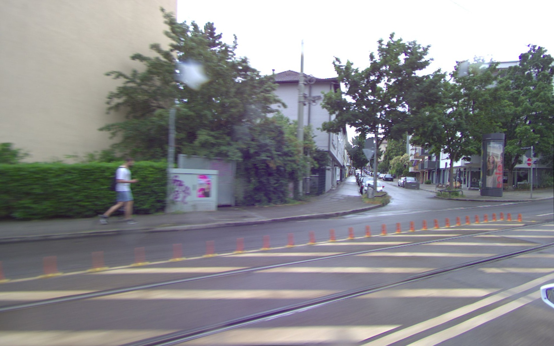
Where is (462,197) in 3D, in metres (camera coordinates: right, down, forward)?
(14.06, 1.68, 21.72)

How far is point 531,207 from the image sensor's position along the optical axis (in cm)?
1445

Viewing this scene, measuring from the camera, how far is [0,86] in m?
9.64

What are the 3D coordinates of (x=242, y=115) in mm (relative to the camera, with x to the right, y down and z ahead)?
(-1775, -2738, 13627)

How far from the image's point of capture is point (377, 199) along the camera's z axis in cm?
1704

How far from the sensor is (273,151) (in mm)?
12897

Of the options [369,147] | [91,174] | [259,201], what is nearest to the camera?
[91,174]

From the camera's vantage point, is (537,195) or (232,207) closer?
(232,207)

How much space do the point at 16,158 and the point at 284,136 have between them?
9.70 metres

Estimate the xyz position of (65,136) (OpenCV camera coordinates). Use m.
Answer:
(-8.62, -1.49, 11.47)

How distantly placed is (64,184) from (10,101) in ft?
13.8

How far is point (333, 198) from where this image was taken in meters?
17.4

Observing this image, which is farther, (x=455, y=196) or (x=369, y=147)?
(x=455, y=196)

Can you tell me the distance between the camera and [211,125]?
44.3 feet

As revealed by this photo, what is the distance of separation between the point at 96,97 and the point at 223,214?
8.04 m

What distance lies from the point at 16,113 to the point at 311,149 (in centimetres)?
1370

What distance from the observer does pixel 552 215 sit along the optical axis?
11.5 m

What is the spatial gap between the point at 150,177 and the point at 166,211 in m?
1.28

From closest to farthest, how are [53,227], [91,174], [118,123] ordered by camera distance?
[53,227] → [91,174] → [118,123]

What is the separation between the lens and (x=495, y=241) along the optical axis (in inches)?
265

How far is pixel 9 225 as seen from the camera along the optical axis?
747cm

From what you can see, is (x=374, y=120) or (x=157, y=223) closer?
(x=157, y=223)

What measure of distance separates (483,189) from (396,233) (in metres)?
20.1
